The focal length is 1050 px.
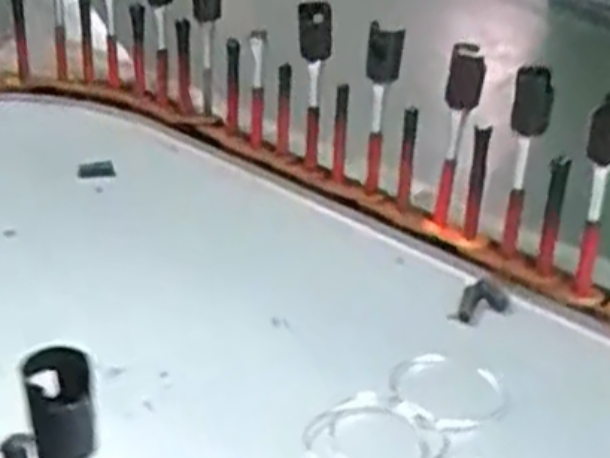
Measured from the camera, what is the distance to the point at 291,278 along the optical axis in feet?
4.107

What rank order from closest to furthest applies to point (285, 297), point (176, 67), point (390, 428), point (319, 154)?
point (390, 428) → point (285, 297) → point (319, 154) → point (176, 67)

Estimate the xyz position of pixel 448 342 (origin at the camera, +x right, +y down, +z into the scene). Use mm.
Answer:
(150, 119, 1101)

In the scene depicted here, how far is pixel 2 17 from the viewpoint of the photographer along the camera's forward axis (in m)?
1.597

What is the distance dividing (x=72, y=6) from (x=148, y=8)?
0.667ft

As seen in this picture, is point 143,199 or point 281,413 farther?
point 143,199

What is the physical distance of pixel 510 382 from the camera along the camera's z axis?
1054 mm

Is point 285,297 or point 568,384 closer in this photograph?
point 568,384

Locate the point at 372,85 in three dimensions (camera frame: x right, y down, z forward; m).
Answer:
(0.080, -0.171, 1.264)

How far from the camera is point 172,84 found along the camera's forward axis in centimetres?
156.0

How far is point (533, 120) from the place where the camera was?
1.116 meters

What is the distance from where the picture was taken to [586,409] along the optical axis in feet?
3.309

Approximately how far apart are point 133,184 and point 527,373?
2.036 feet

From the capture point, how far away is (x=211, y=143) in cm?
145.7

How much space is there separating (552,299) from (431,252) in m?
0.147

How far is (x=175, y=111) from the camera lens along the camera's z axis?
1605 millimetres

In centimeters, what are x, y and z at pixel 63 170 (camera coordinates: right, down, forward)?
(-32.9, -7.9, 142.6)

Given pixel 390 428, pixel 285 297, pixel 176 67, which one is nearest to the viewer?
pixel 390 428

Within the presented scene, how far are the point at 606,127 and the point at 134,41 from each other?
2.497 feet

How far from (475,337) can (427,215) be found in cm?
22.1

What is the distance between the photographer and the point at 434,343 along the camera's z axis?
109.2 cm

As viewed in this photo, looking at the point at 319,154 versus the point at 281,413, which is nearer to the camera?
the point at 281,413

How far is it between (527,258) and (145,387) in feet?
1.520
